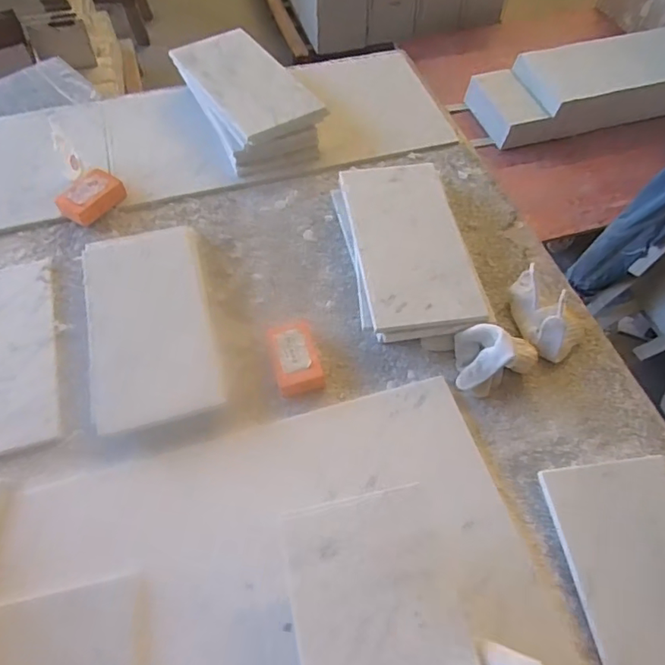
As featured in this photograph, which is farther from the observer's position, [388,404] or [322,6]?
[322,6]

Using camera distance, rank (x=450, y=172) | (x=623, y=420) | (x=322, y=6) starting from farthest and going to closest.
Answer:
(x=322, y=6), (x=450, y=172), (x=623, y=420)

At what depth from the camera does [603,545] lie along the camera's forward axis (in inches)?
23.25

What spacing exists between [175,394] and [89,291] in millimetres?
220

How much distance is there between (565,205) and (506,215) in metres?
1.036

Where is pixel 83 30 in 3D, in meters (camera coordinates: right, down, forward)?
(-0.847, -1.026, 1.889)

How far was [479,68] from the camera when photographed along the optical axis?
2.086m

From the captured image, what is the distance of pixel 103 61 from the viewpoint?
6.587ft

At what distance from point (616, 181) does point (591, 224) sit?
22.3 cm

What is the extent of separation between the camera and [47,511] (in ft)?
1.960

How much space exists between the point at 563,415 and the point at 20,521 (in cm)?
66.0

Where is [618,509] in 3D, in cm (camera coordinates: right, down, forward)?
(32.4, 20.1, 60.7)

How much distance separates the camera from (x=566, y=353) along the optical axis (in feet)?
2.443

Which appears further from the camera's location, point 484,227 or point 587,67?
point 587,67

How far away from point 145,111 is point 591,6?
7.393 feet

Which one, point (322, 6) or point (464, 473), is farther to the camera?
point (322, 6)

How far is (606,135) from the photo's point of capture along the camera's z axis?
1.979 m

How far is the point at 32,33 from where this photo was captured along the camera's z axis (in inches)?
70.03

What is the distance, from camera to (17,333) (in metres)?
0.748

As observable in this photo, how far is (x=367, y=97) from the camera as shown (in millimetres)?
1038

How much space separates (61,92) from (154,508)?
3.752ft

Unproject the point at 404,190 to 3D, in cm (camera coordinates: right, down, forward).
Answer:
(11.1, -21.8, 84.4)

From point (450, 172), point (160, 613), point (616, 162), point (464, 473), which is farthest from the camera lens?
point (616, 162)
